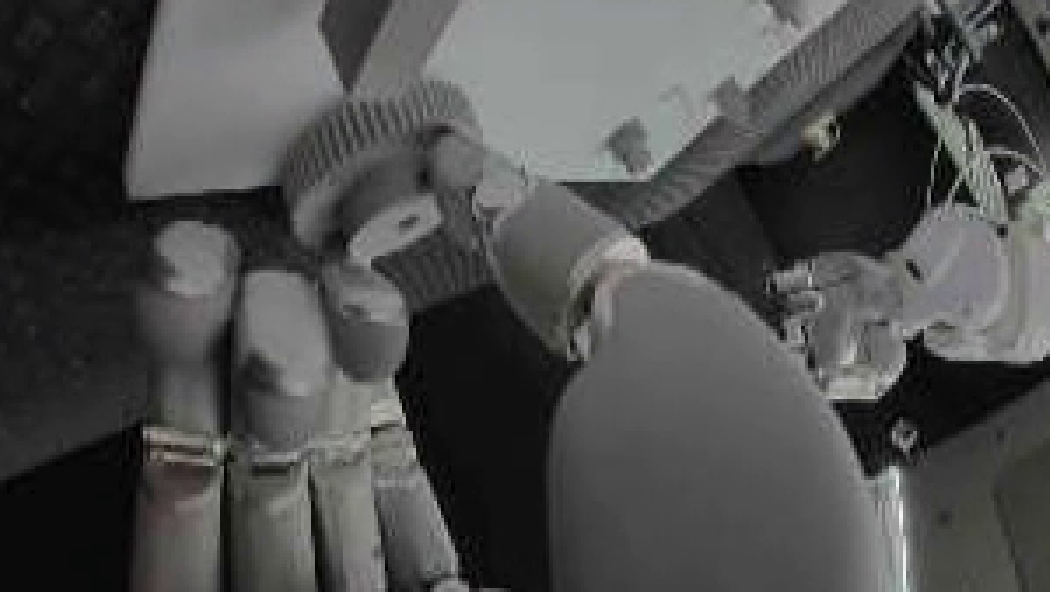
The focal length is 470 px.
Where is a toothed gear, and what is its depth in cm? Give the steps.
Position in the image: (351, 141)
Edge pixels: (287, 204), (454, 89)
Size in pixels = sqrt((454 - 287)^2 + (204 - 89)^2) = 203 px
True size ≈ 5.0 cm
Depth = focal length * true size / size in pixels = 470 * 5.0 / 203 = 11.6 cm
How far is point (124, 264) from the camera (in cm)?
11.2
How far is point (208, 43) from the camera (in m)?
0.074
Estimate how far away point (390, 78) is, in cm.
7.1
